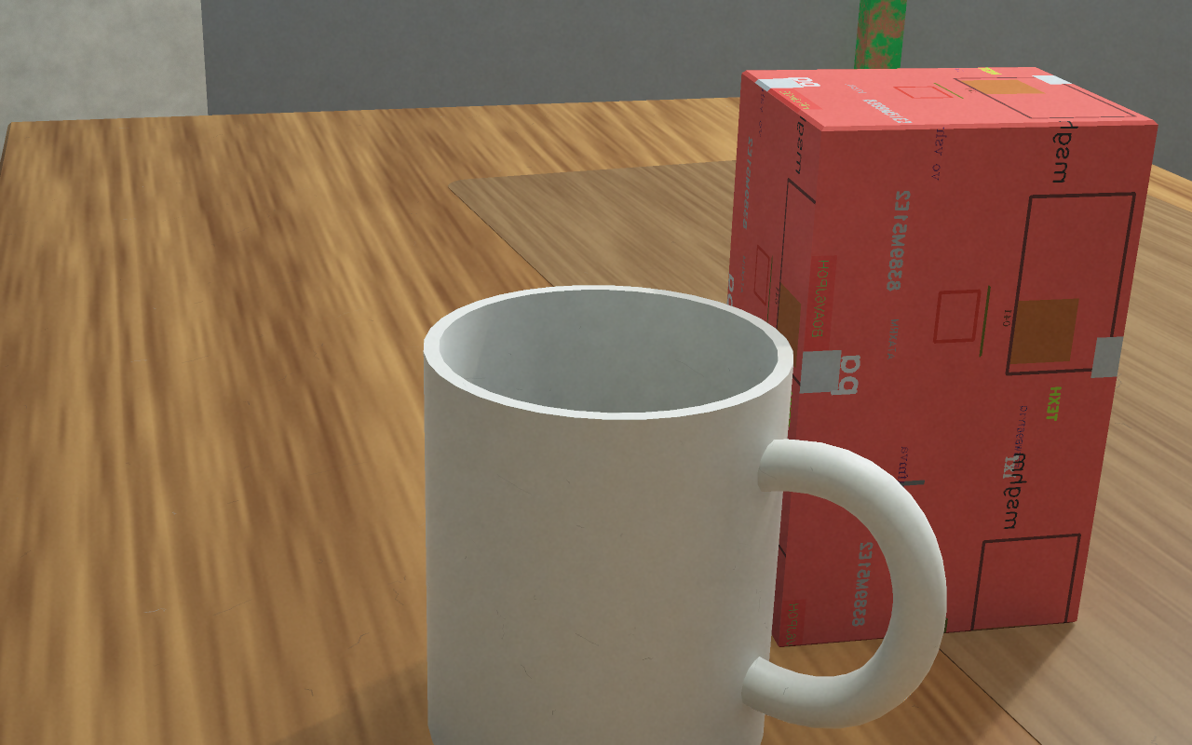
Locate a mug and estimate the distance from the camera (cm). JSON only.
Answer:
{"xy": [636, 527], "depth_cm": 28.7}

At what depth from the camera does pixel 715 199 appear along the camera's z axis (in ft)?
2.365

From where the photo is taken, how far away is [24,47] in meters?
2.243

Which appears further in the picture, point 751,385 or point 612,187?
point 612,187

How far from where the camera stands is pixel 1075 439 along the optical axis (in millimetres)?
364

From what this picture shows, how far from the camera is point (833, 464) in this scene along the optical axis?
29.1 centimetres

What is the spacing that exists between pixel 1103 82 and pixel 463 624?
3.563 meters

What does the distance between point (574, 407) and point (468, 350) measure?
0.033 meters

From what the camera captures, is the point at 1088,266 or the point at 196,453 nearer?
the point at 1088,266

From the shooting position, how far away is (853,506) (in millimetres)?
290

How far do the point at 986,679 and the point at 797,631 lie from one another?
4.3cm

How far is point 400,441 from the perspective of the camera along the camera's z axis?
1.544 ft

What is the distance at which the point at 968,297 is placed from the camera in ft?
1.131

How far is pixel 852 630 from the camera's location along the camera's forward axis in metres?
0.372

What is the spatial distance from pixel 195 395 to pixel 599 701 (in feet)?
0.789

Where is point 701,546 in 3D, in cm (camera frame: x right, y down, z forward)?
(1.9, 3.2, 29.3)

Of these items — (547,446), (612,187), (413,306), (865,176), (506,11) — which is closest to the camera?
(547,446)

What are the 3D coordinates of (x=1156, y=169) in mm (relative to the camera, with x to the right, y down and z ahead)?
(280, -102, 798)
